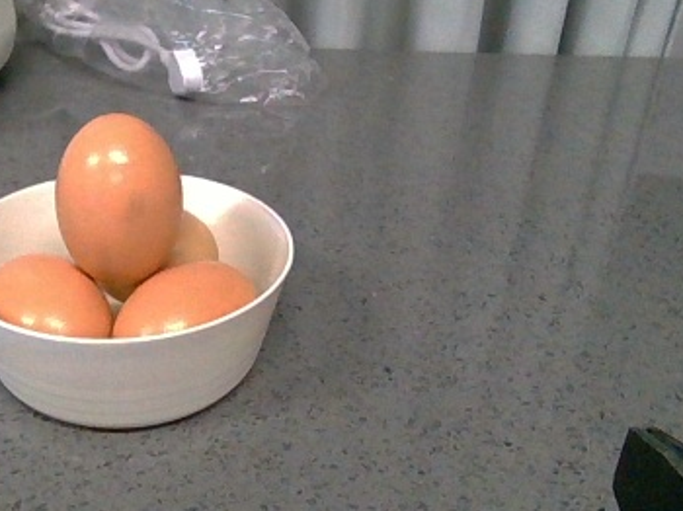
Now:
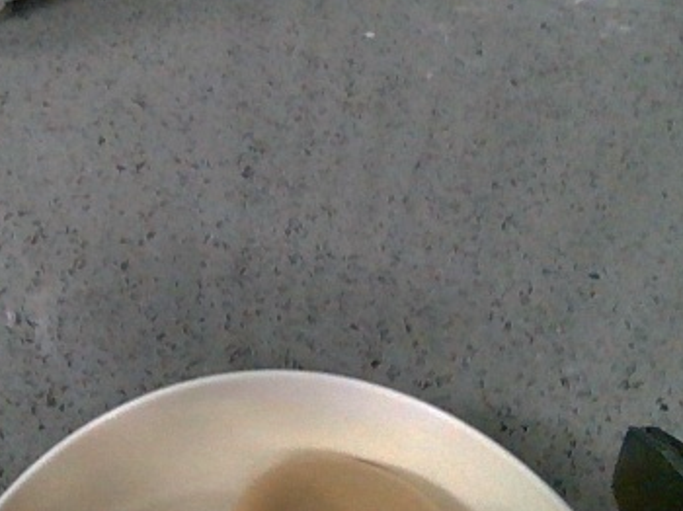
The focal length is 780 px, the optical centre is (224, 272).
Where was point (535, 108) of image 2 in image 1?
[244, 143]
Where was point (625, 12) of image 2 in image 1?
[292, 107]
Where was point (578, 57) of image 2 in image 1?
[267, 124]
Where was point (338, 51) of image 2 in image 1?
hidden
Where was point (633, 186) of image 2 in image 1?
[298, 164]
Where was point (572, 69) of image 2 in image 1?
[264, 128]
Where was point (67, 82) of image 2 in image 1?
out of view
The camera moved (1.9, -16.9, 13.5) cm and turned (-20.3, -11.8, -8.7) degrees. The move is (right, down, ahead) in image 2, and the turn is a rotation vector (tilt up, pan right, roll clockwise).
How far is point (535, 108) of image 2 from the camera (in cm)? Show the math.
In image 1: (244, 143)
Lens distortion: small
With the camera's turn undone = (244, 143) rotated by (20.3, 11.8, 8.7) degrees = (470, -163)
Shift in y = -163 - 108 = -271 px
Pixels from centre = -163 - 272 = -435 px
Depth = (focal length * move down - pixels from centre * move ahead) / shift = (780 * (-16.9) - (-435) * 13.5) / (-271) = (-13182 - (-5872.5)) / (-271) = -7309.5 / (-271) = 27.0 cm
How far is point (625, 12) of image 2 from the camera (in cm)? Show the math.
In image 1: (292, 107)
Lens distortion: small
With the camera's turn undone = (292, 107) rotated by (20.3, 11.8, 8.7) degrees = (539, -207)
Shift in y = -207 - 12 = -219 px
Pixels from centre = -207 - 272 = -479 px
Depth = (focal length * move down - pixels from centre * move ahead) / shift = (780 * (-16.9) - (-479) * 13.5) / (-219) = (-13182 - (-6466.5)) / (-219) = -6715.5 / (-219) = 30.7 cm
